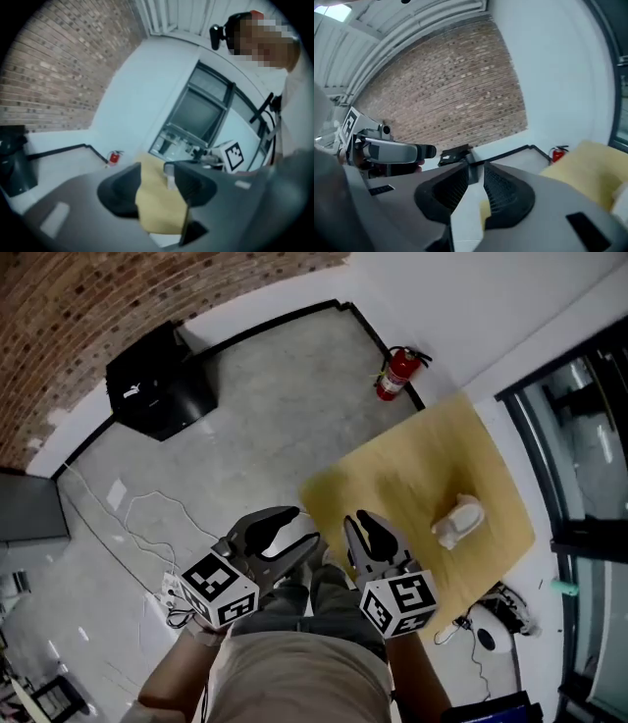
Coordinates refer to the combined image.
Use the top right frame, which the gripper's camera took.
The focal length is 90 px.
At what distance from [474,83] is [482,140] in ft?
3.007

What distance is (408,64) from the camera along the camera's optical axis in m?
1.137

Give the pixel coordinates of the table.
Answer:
[590,161]

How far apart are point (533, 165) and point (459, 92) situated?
5.064 ft

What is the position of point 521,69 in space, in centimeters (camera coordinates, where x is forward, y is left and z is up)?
(96.4, -70.7, 78.4)

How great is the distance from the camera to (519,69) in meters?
0.996

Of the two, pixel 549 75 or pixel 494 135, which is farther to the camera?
pixel 494 135

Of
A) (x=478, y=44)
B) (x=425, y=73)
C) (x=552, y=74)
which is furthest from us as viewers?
(x=425, y=73)

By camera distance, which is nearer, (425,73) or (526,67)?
(526,67)

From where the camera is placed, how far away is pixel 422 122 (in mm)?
1405

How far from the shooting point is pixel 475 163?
1.502m

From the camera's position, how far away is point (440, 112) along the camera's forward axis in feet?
4.423

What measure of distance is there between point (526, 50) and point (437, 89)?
1.337m

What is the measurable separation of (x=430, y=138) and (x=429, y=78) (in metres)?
1.010

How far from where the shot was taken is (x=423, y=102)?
131.4 cm

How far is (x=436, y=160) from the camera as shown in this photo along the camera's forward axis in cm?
159.5

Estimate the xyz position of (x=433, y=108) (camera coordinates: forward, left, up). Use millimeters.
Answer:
(1336, 614, 268)

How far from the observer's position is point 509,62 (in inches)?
42.25
